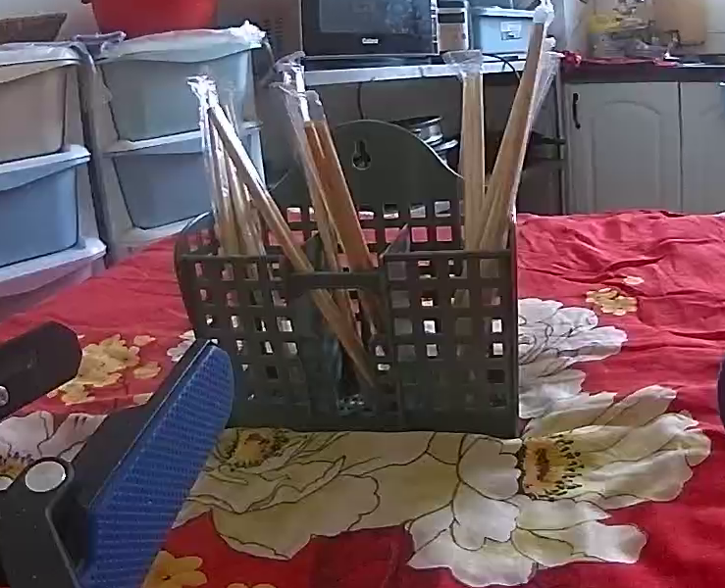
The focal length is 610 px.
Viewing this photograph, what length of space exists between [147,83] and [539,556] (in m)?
0.966

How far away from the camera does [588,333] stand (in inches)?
14.79

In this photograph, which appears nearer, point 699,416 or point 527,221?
point 699,416

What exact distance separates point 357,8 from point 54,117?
0.695 m

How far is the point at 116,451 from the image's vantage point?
0.085m

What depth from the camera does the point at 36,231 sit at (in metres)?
0.895

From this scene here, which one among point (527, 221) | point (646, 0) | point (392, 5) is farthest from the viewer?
point (646, 0)

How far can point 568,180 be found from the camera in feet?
6.682

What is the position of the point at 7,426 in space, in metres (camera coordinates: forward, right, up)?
(0.332, -0.229, -0.094)

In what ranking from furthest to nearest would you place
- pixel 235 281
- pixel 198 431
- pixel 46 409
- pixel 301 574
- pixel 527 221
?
pixel 527 221
pixel 46 409
pixel 235 281
pixel 301 574
pixel 198 431

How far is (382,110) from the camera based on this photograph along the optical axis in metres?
1.847

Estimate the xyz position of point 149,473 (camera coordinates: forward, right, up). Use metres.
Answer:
(0.088, -0.034, -0.029)

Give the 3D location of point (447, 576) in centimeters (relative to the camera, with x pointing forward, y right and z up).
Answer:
(21.5, 2.8, -11.1)

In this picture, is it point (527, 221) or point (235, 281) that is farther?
point (527, 221)

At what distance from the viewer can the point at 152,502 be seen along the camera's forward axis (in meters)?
0.087

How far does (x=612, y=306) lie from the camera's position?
0.417 meters

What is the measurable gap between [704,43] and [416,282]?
2.350m

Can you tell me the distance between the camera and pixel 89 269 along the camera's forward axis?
979 mm

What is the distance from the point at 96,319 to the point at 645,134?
1.807 m

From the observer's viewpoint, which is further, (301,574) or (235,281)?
(235,281)

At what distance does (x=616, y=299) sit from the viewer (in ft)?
1.386

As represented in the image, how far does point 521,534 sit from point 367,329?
125 millimetres

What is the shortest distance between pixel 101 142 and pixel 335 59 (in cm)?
52.6
